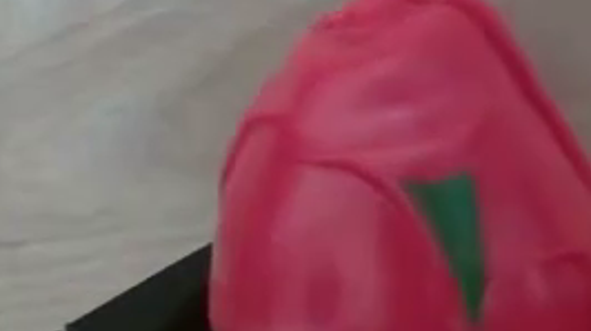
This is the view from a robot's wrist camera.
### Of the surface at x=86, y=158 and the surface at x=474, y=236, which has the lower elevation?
The surface at x=86, y=158 is lower.

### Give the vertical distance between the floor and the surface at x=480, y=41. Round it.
It's 1 inch up.

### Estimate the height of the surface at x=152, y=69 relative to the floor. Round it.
Its height is 0 inches.

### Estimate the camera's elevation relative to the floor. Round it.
The camera is at 4 inches.

